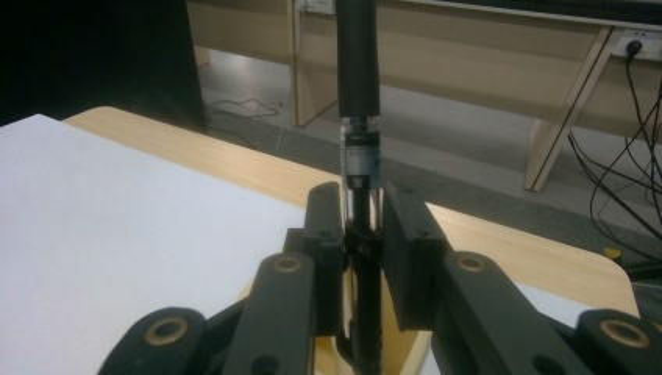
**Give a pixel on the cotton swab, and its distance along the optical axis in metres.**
The camera can't see the cotton swab from here.

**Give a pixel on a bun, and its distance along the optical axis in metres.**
I can't find the bun in this picture.

**Quick one: the spot at (209,32) nearer the lens than the dark pen?**
no

